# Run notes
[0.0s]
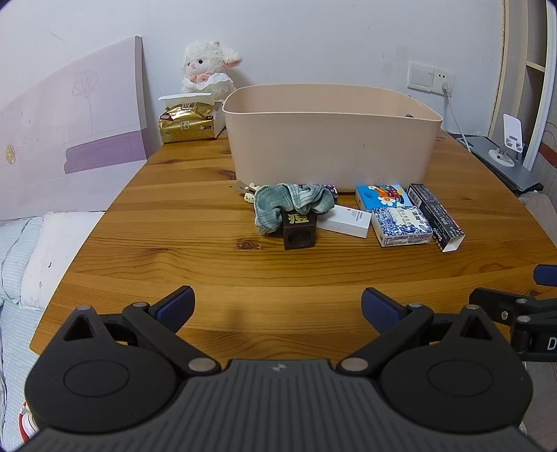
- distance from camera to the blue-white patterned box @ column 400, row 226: 10 in
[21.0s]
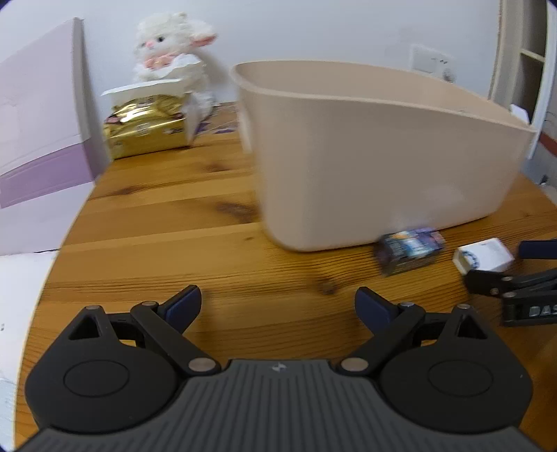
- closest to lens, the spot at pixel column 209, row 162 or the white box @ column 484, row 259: the white box @ column 484, row 259
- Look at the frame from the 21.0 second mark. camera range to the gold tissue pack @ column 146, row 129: 12 in
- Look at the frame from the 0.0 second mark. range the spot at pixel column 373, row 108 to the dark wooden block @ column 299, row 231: 13 in
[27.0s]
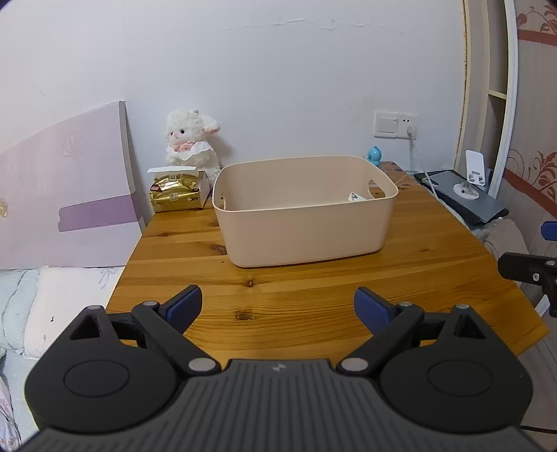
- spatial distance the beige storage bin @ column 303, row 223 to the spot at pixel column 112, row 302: 14 in
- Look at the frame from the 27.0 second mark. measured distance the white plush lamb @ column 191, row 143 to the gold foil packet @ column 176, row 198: 7 in
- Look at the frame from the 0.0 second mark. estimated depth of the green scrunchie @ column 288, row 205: 10 in
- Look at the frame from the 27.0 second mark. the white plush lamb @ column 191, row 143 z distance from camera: 25 in
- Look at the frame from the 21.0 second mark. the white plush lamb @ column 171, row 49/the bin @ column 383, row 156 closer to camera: the bin
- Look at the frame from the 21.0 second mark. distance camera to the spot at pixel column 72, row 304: 6 in
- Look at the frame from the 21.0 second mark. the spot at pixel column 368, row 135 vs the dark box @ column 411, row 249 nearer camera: the spot at pixel column 368, row 135
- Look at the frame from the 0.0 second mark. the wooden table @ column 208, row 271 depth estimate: 10 in
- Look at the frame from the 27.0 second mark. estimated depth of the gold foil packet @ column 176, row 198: 23 in
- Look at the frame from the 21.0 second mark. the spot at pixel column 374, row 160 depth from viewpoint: 5 in
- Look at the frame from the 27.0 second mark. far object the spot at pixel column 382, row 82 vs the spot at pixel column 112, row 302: the spot at pixel column 382, row 82
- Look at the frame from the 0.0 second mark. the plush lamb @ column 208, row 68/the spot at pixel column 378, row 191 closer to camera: the spot at pixel column 378, row 191
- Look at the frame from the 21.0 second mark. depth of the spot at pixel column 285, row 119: 5 in
